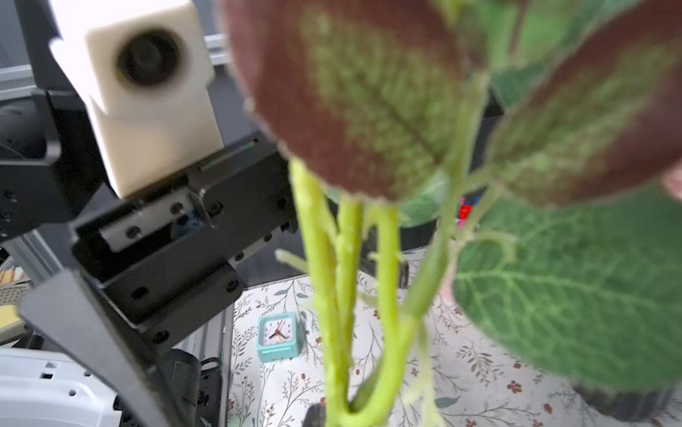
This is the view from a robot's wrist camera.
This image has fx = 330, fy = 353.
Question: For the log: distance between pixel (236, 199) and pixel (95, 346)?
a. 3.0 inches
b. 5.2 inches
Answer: a. 3.0 inches

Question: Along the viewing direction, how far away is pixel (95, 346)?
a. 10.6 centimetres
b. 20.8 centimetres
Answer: a. 10.6 centimetres

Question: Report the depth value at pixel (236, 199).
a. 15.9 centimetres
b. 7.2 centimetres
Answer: a. 15.9 centimetres

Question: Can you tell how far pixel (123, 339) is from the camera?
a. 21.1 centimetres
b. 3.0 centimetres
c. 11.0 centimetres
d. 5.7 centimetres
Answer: c. 11.0 centimetres

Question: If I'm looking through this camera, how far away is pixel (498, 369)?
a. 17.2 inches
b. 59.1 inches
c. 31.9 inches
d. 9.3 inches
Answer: a. 17.2 inches

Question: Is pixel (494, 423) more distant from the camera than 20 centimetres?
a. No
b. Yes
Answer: b. Yes

